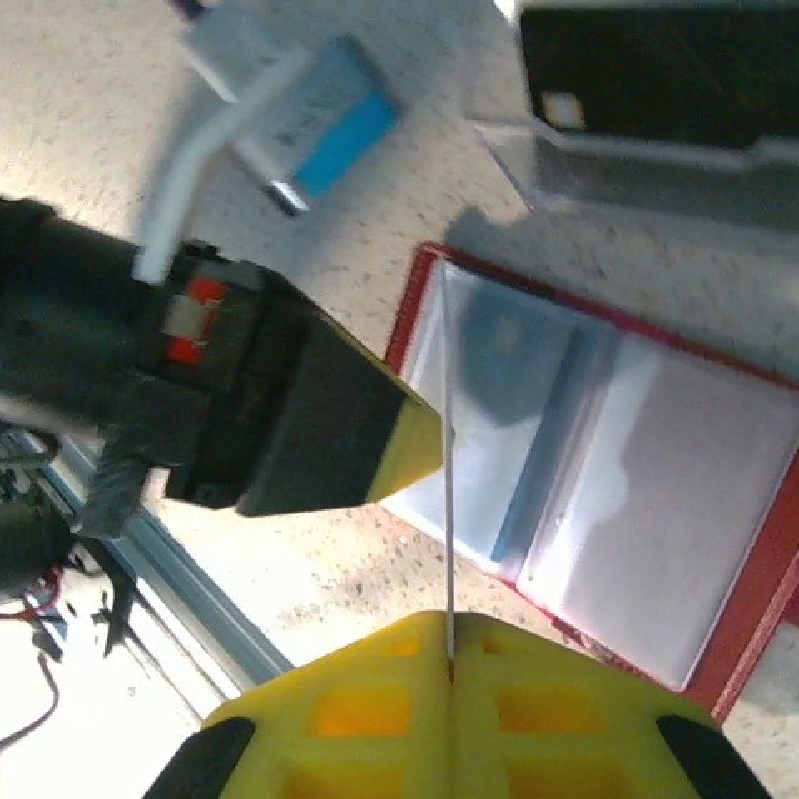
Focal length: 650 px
1. Would you need to slide right to line up with the black VIP credit card at <713, 75>?
yep
2. Along the direction of approach, how far does the black VIP credit card at <713, 75> lie ahead of the tips? Measure in inches. Just the number.
3.8
